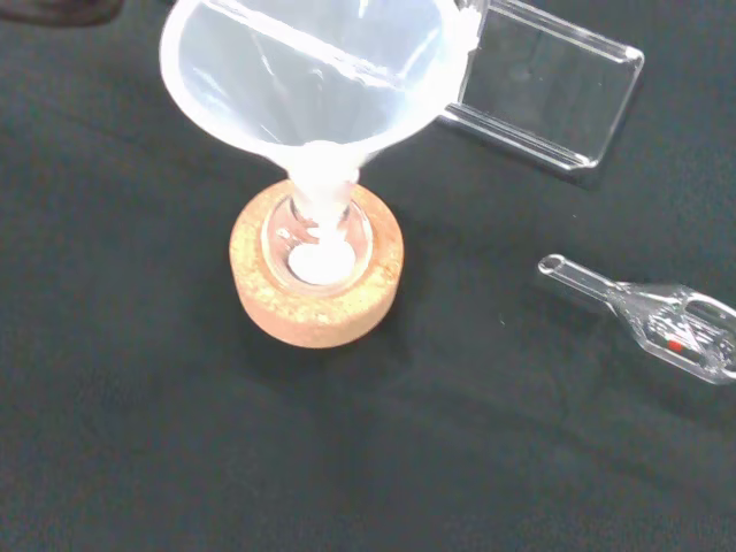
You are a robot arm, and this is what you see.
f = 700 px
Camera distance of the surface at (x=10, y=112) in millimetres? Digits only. 371
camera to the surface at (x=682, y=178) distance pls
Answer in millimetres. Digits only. 395
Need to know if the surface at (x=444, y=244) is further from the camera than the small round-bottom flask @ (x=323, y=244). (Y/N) Y
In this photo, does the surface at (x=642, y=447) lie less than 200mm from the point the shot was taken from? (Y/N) N
